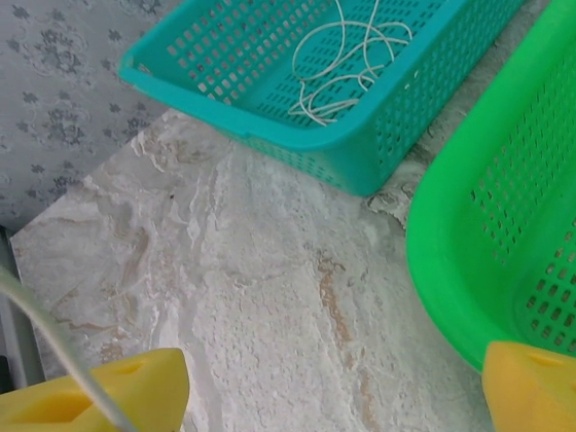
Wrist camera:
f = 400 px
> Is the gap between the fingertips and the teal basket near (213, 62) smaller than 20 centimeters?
no
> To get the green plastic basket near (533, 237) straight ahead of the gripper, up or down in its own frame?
Move down.
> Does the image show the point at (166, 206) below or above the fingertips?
In the image, the point at (166, 206) is above the fingertips.
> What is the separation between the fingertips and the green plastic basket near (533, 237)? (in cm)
The gap is 18.3 centimeters.
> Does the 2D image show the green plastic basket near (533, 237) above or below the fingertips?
The green plastic basket near (533, 237) appears above the fingertips in the 2D image.
